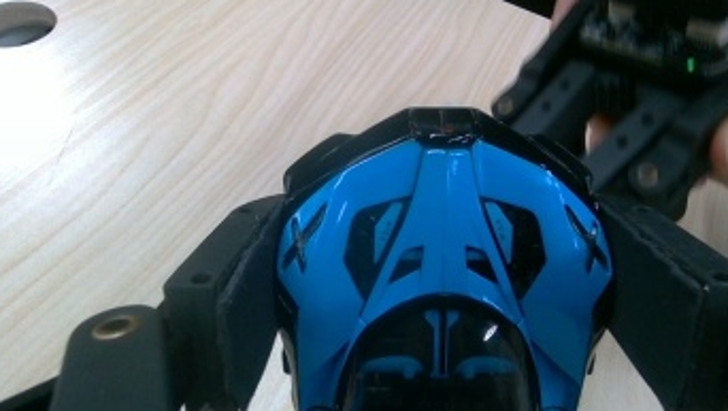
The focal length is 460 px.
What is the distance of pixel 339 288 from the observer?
0.255ft

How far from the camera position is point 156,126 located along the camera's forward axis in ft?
0.92

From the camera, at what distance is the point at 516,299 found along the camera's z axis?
0.245 feet

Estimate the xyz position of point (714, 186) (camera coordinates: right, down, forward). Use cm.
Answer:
(24.0, -1.3, 29.9)

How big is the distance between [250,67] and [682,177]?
10.66 inches

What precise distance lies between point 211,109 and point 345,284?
244 millimetres

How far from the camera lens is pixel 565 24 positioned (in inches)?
6.04

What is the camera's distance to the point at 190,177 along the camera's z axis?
0.26 meters

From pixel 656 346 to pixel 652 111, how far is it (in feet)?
0.28

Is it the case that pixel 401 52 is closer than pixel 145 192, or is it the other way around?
pixel 145 192

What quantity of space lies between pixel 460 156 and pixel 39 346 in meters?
0.21

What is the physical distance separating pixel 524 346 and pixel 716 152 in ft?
0.30

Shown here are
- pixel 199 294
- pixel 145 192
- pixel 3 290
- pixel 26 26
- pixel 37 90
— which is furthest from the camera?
pixel 26 26

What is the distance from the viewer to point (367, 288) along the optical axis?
0.08 metres

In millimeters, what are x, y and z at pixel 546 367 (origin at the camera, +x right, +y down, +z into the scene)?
(31, 27, 76)

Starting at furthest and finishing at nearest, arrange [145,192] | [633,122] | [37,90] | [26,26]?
[26,26], [37,90], [145,192], [633,122]

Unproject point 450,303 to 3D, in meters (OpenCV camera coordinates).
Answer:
(0.014, 0.016, 0.074)

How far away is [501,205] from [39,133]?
285 mm

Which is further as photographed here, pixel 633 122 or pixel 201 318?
pixel 633 122

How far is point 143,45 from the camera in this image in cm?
31.8

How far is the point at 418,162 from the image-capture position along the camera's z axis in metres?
0.08

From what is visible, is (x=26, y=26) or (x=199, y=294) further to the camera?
(x=26, y=26)

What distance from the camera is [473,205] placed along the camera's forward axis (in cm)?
7.5
